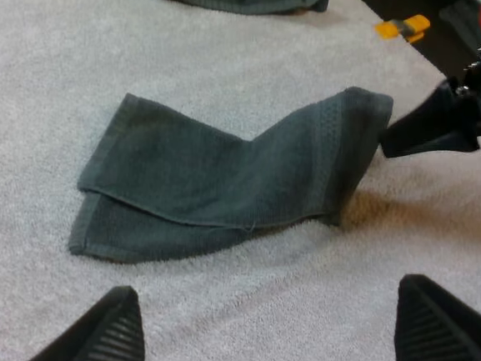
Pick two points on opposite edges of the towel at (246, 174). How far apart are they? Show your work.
Actual size ≈ 25.5 cm
Edge pixels: (79, 179), (365, 171)
Size in the image = √((365 - 79)² + (179 - 171)²) = 286 px
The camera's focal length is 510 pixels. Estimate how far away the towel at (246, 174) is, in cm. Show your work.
Depth = focal length · actual size / size in the image = 510 · 25.5 / 286 = 45.5 cm
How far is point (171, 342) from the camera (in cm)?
37.1
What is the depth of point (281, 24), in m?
0.670
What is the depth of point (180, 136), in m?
0.494
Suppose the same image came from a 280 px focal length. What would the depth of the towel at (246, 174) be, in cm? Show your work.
Depth = focal length · actual size / size in the image = 280 · 25.5 / 286 = 25.0 cm
